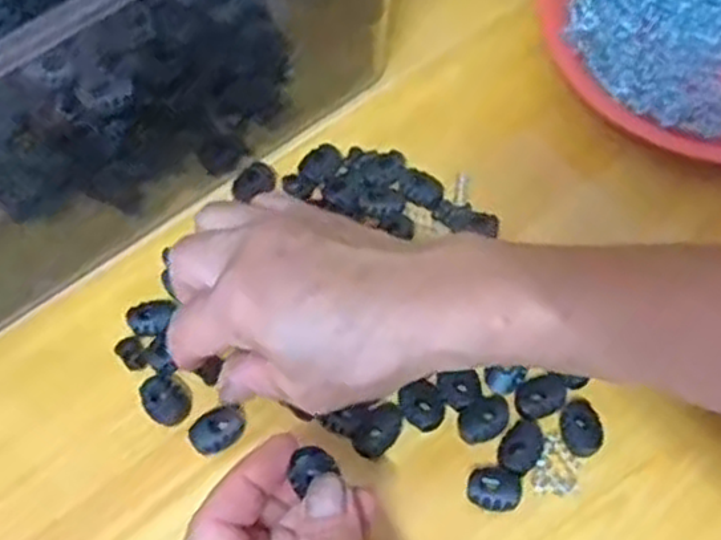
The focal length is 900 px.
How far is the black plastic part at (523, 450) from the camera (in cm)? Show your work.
Endpoints: (536, 422), (508, 470)
True size ≈ 2.3 cm
Apparent size = √((536 - 508)² + (470 - 422)²) = 56 px
Depth = focal length × true size / apparent size = 900 × 2.3 / 56 = 37.0 cm
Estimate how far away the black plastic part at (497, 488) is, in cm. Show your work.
Endpoints: (466, 488), (522, 488)
True size ≈ 2.3 cm
Apparent size = 522 - 466 = 56 px
Depth = focal length × true size / apparent size = 900 × 2.3 / 56 = 37.0 cm
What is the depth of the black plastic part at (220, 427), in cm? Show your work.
Endpoints: (190, 442), (244, 412)
True size ≈ 2.6 cm
Apparent size = √((244 - 190)² + (442 - 412)²) = 62 px
Depth = focal length × true size / apparent size = 900 × 2.6 / 62 = 37.7 cm
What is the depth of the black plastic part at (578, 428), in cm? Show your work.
Endpoints: (581, 398), (581, 457)
True size ≈ 2.5 cm
Apparent size = 457 - 398 = 59 px
Depth = focal length × true size / apparent size = 900 × 2.5 / 59 = 38.1 cm
